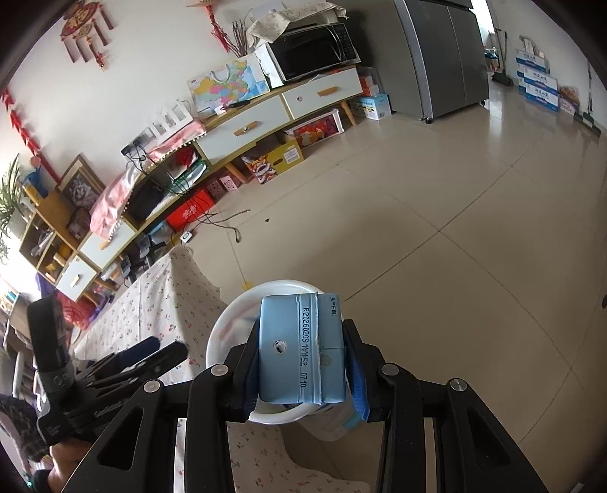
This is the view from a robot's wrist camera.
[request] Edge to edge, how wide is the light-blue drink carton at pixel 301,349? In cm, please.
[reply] 3.5 cm
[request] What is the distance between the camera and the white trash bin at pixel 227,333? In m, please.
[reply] 0.317 m
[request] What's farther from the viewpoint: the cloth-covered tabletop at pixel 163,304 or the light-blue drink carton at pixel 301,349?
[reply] the cloth-covered tabletop
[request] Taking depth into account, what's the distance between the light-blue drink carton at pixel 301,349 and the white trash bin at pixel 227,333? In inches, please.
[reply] 10.2 in
